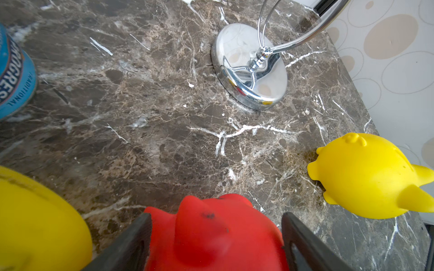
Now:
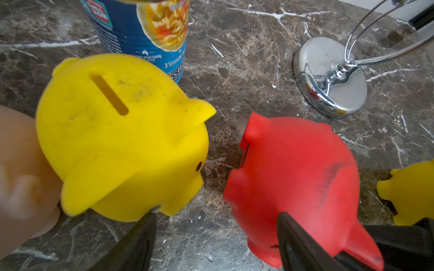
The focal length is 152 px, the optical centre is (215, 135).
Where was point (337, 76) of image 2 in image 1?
[257, 65]
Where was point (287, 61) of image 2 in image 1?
[205, 53]
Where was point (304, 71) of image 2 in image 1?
[223, 64]
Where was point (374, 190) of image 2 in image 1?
[305, 173]
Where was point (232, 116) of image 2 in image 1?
[134, 135]
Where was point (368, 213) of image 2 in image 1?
[303, 198]
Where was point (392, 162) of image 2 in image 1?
[316, 141]
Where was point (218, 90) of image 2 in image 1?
[109, 103]
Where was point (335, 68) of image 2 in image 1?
[254, 58]
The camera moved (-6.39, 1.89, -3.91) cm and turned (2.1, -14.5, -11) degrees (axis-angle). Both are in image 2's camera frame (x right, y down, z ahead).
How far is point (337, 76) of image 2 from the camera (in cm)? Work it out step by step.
Same point in image 1: (257, 65)
Lens distortion: small, but non-square pixels can throw off triangulation
Depth by eye ≈ 25.5 cm
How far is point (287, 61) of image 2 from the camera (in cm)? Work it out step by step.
Same point in image 1: (205, 53)
Lens distortion: small, but non-square pixels can throw off triangulation
Depth by eye ≈ 26.9 cm
